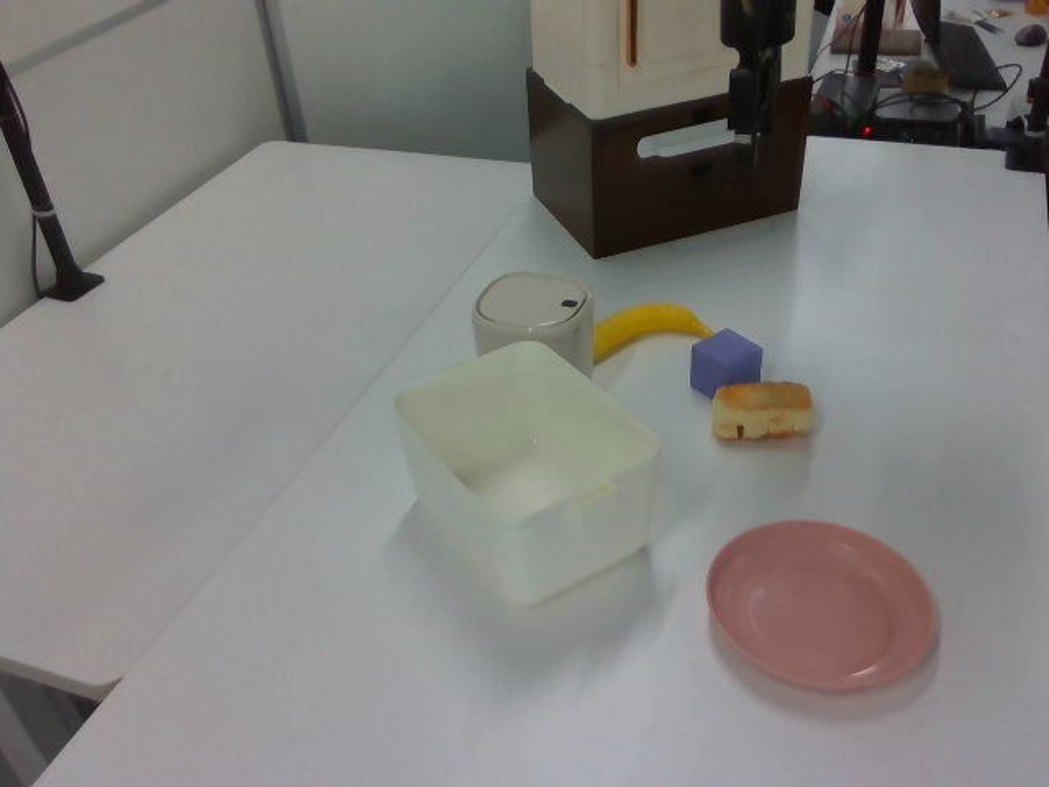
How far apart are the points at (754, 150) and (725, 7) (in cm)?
14.5
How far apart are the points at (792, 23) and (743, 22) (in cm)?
5.4
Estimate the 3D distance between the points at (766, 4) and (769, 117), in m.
0.16
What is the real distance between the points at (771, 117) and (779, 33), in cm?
13.3
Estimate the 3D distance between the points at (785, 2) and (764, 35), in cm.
3.5
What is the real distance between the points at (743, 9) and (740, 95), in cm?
8.2
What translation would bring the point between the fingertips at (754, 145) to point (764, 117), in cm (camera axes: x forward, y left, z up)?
2.2, -1.6, 3.7
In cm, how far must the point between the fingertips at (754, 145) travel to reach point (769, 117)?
4.6
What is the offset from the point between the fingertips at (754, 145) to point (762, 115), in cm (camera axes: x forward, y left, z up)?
2.2, -1.4, 3.8
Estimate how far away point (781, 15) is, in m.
0.99
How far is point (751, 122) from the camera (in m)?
1.01
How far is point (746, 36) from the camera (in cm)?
99.8
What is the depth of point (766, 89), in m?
1.03
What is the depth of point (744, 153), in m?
1.05
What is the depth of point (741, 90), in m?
1.00
